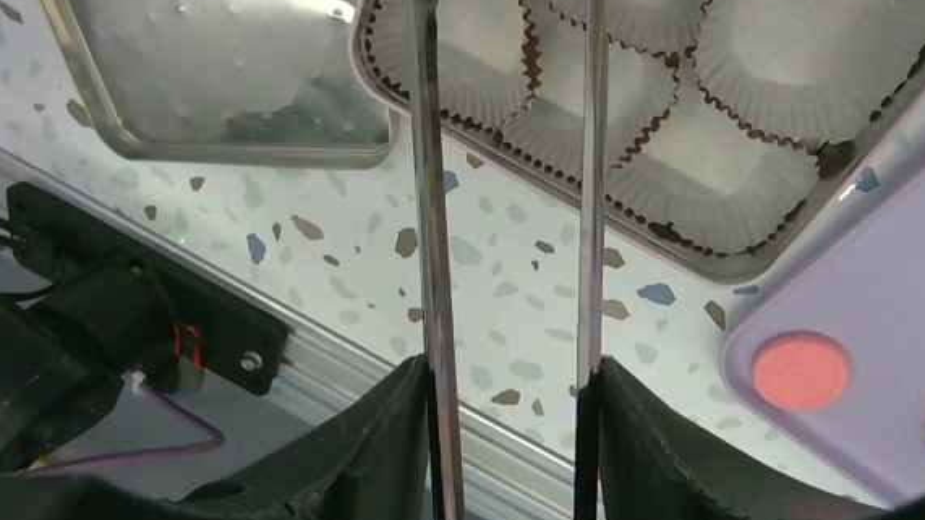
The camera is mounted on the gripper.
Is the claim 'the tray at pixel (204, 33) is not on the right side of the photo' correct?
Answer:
yes
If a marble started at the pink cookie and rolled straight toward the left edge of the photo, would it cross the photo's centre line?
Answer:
yes
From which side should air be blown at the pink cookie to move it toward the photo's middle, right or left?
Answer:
right
